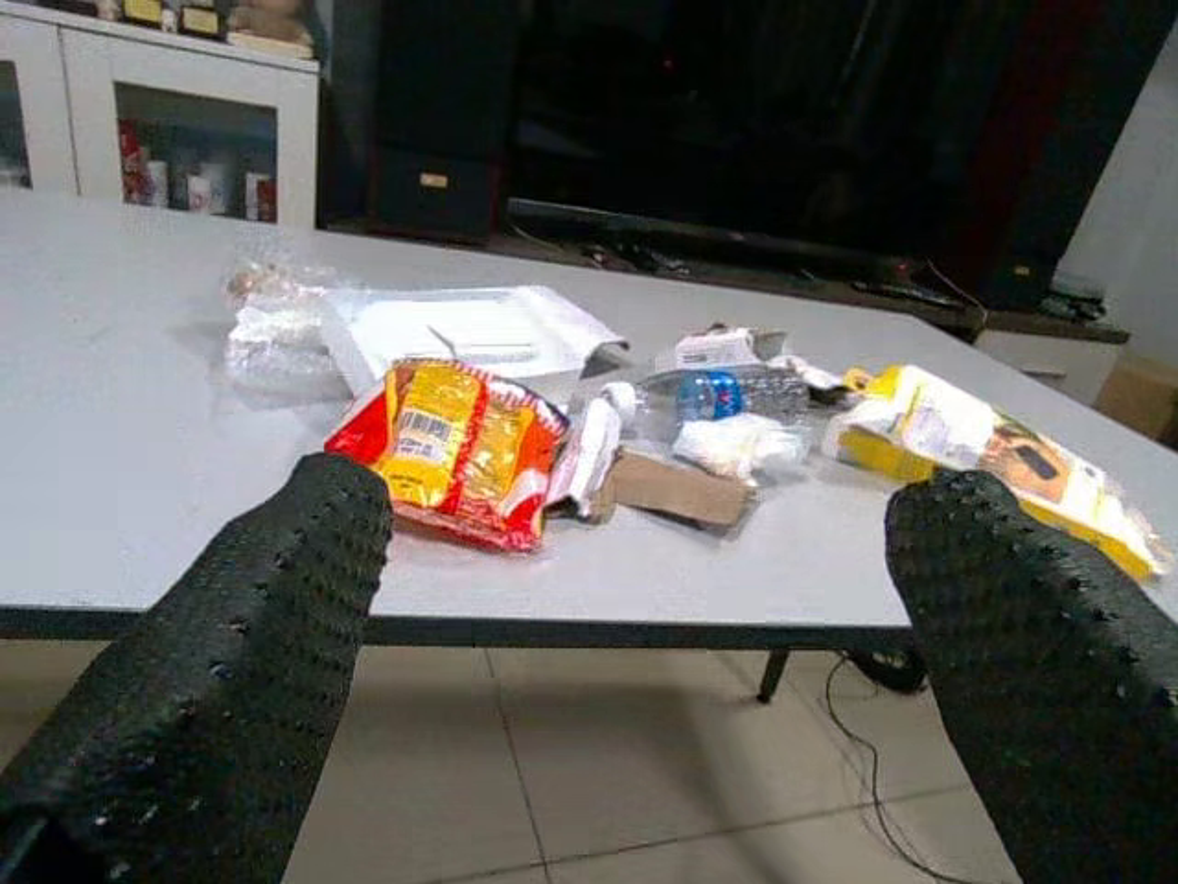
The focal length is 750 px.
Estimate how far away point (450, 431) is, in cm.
37.5
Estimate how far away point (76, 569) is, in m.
0.297
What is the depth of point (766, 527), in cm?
42.7
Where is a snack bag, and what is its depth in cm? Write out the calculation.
Pixel: (451, 444)
Endpoints: (354, 411), (551, 484)
Span in the image = sqrt((551 - 354)**2 + (484 - 411)**2) = 210 px
True span ~ 10.7 cm
Depth = focal length * true span / span in the image = 750 * 10.7 / 210 = 38.2 cm
